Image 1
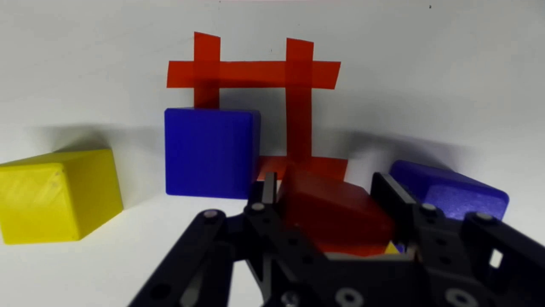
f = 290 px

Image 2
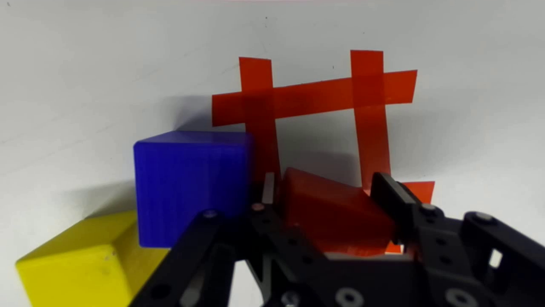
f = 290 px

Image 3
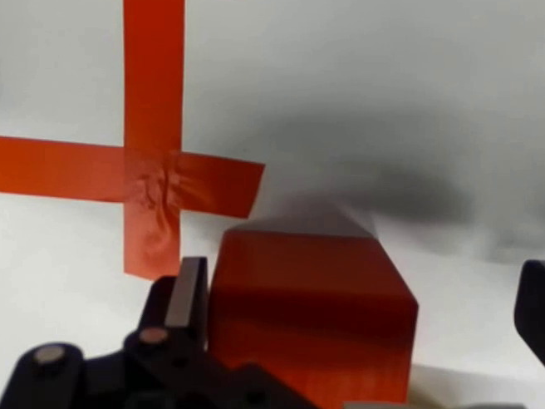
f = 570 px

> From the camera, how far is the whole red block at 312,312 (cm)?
about 13.7 centimetres
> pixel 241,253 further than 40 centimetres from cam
no
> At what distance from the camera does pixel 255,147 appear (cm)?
about 17.5 centimetres
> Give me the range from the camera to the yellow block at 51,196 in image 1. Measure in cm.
about 17.1 centimetres
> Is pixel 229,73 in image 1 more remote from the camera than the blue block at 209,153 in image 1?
yes
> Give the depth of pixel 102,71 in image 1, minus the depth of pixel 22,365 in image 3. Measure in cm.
10.5 centimetres
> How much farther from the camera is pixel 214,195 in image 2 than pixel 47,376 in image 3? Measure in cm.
2.9 centimetres
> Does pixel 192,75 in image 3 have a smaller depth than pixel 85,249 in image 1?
yes
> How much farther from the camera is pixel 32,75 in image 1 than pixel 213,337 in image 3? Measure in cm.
7.0 centimetres
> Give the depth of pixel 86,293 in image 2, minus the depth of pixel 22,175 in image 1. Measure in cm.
-3.1 centimetres
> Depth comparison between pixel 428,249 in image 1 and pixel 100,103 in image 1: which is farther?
pixel 100,103 in image 1
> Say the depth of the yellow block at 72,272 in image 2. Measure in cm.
about 13.7 centimetres
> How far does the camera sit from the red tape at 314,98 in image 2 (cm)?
about 17.0 centimetres
